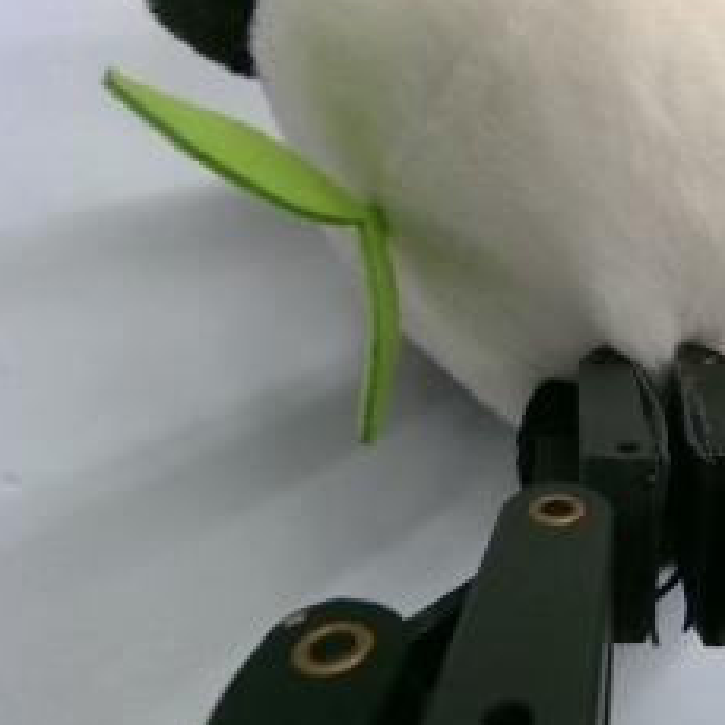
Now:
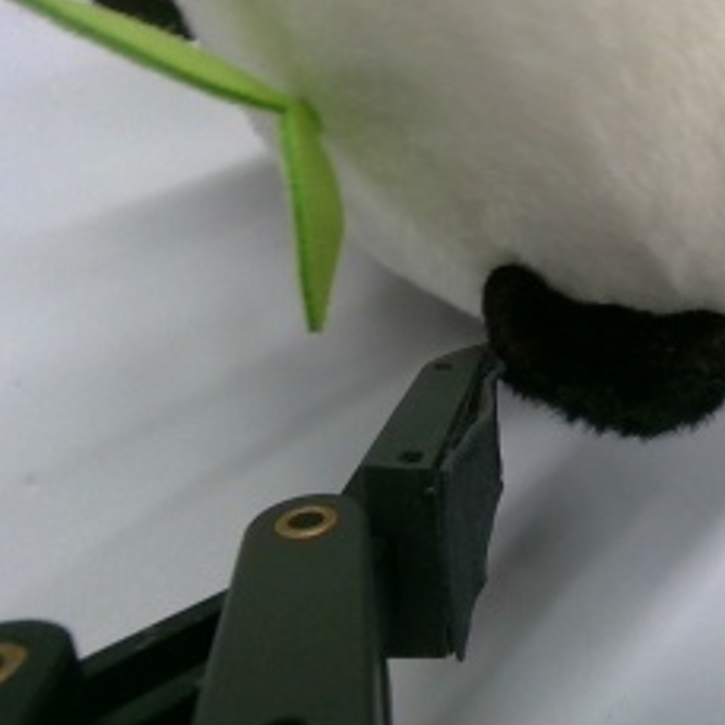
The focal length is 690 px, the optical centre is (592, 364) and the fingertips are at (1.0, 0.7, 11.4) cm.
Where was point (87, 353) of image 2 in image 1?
[78, 359]
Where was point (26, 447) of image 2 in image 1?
[8, 450]
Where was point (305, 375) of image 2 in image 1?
[297, 418]
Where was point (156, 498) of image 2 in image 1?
[146, 527]
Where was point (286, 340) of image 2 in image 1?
[284, 378]
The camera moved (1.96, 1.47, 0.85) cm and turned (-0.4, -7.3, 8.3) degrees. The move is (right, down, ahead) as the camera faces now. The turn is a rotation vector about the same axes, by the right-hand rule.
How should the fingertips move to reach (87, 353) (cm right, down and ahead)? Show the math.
In image 1: (78, 359)
Lens distortion: small
Corrected for the turn = (78, 359) rotated by (0.4, 7.3, -8.3) degrees = (207, 417)
Disparity in x = 207 - 87 = 120 px
Pixels from centre = 207 - 592 = -385 px
Depth = (focal length × move right - pixels from centre × move ahead) / disparity = (690 × 1.96 - (-385) × 0.85) / 120 = (1352.4 - (-327.25)) / 120 = 1679.65 / 120 = 14.0 cm
Right of the camera ≈ -10.4 cm
Down from the camera ≈ -0.2 cm
Offset = (right, down, depth) - fingertips = (-10.4, -0.2, 14.0) - (1.0, 0.7, 11.4) = (-11.4, -0.9, 2.6) cm
Between the fingers? no
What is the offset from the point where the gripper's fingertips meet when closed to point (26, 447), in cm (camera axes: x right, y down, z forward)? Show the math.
In image 1: (8, 450)
Lens distortion: small
Corrected for the turn = (8, 450) rotated by (0.4, 7.3, -8.3) degrees = (161, 508)
Disparity in x = 161 - 26 = 135 px
Pixels from centre = 161 - 592 = -431 px
Depth = (focal length × move right - pixels from centre × move ahead) / disparity = (690 × 1.96 - (-431) × 0.85) / 135 = (1352.4 - (-366.35)) / 135 = 1718.75 / 135 = 12.7 cm
Right of the camera = (x - centre x) × depth / focal length = (26 - 592) × 12.7 / 690 = -10.4 cm
Down from the camera = (y - centre y) × depth / focal length = (447 - 364) × 12.7 / 690 = 1.5 cm
Offset = (right, down, depth) - fingertips = (-10.4, 1.5, 12.7) - (1.0, 0.7, 11.4) = (-11.4, 0.8, 1.3) cm
Between the fingers? no
